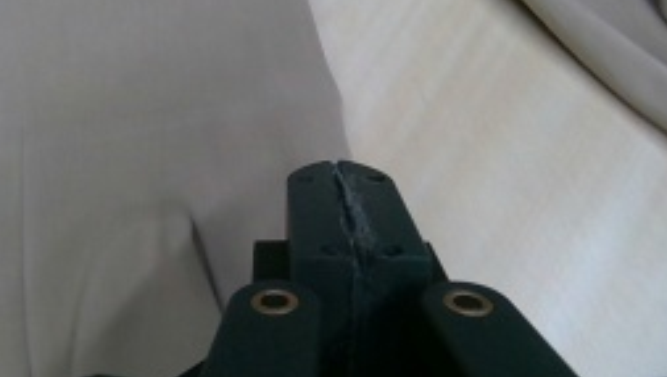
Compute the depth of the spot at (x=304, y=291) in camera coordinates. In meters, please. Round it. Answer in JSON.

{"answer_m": 0.07}

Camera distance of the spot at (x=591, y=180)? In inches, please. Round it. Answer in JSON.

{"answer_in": 6}

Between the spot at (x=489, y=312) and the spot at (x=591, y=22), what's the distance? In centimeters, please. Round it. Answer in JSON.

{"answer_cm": 13}

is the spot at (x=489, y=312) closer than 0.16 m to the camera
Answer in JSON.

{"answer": true}

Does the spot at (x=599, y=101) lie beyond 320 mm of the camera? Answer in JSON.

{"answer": false}

